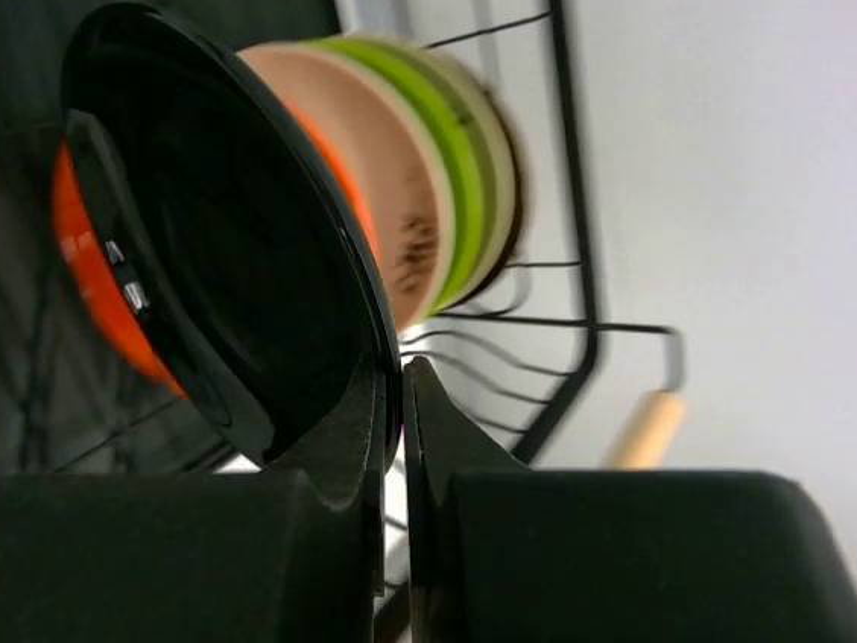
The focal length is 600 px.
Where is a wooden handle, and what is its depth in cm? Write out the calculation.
Location: (643, 444)
Endpoints: (630, 423), (667, 446)
Size in pixels = √((667 - 630)² + (446 - 423)²) = 44 px
True size ≈ 2.0 cm
Depth = focal length × true size / size in pixels = 600 × 2.0 / 44 = 27.3 cm
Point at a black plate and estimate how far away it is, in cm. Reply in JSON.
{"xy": [254, 294], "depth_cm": 18.3}
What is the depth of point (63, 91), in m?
0.18
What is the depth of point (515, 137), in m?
0.30
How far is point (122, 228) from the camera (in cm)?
19.9
